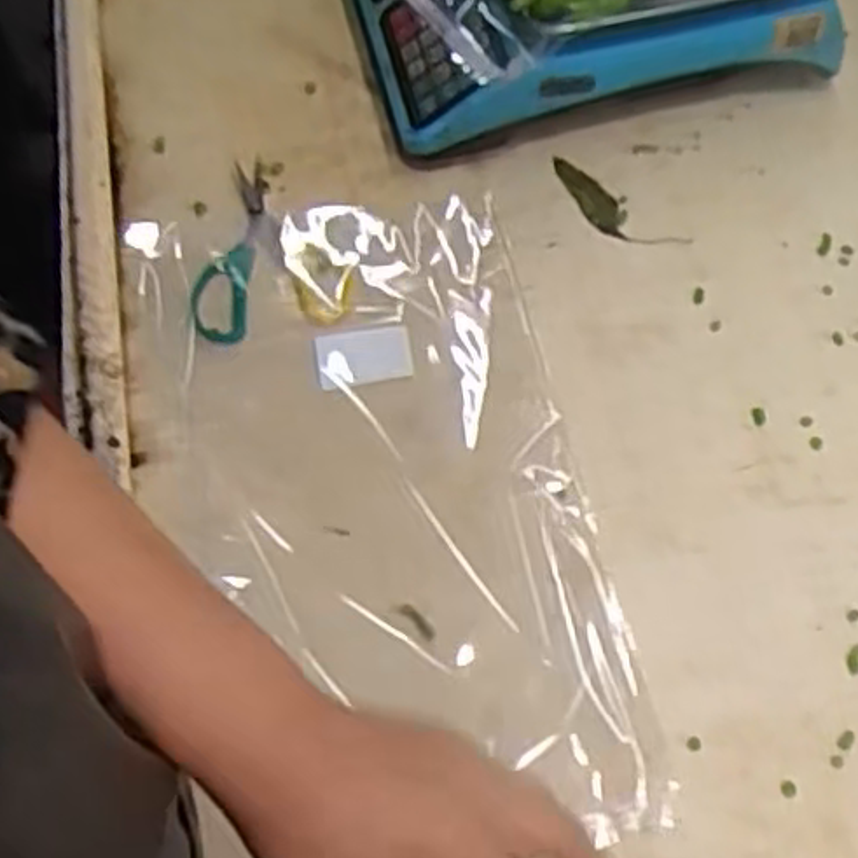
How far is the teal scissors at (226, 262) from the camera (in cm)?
74.7
